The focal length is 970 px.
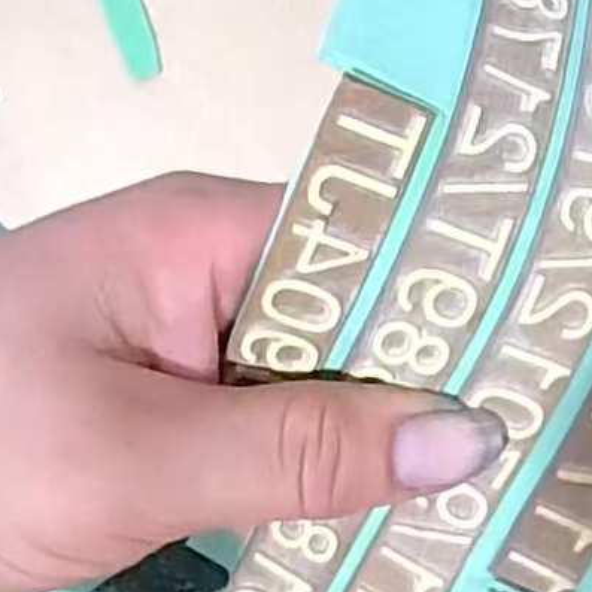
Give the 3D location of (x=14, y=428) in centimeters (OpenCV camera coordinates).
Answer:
(-3.8, 1.8, 14.0)

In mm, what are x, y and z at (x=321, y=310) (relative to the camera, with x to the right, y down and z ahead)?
(4, 2, 153)

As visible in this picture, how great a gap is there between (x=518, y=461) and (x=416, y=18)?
75 mm

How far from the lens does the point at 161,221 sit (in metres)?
0.152

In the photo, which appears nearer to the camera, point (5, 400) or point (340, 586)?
point (5, 400)

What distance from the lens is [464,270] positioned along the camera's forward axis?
149 millimetres

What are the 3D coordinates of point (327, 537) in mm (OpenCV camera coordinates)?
(6, 43, 175)

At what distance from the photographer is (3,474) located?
140 mm

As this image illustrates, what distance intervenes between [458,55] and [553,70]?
17mm

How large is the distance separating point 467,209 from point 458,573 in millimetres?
64

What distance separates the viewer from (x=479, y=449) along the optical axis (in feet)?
0.509

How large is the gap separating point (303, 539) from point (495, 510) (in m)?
0.035

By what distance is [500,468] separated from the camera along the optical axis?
16.1cm

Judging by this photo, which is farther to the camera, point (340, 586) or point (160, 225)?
point (340, 586)

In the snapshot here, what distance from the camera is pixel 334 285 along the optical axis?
0.494 ft

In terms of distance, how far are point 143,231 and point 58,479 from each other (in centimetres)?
3.8

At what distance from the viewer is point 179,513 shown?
144mm

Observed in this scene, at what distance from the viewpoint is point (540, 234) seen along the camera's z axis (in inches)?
5.89

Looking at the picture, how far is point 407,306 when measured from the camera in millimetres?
151

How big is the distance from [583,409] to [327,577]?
0.056m
